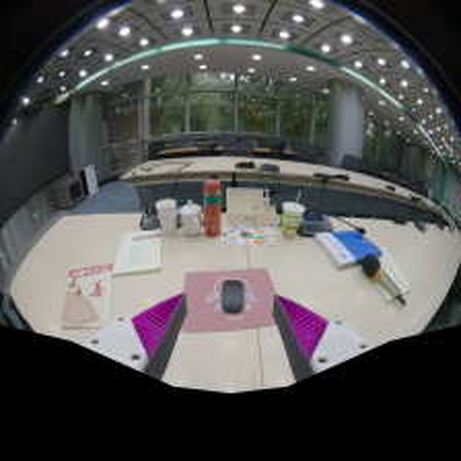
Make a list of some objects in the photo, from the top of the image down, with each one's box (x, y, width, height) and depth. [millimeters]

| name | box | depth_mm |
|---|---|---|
| red thermos bottle | [204, 179, 16, 58] | 622 |
| beige box | [226, 187, 52, 39] | 817 |
| white ceramic teapot | [179, 200, 23, 37] | 670 |
| white cup | [156, 200, 21, 37] | 644 |
| green white paper cup | [282, 202, 23, 37] | 652 |
| sticker sheet | [222, 224, 54, 23] | 734 |
| white paper booklet | [113, 228, 48, 46] | 606 |
| blue book | [315, 230, 68, 38] | 625 |
| pink mouse pad | [181, 270, 95, 63] | 493 |
| black computer mouse | [222, 280, 23, 33] | 439 |

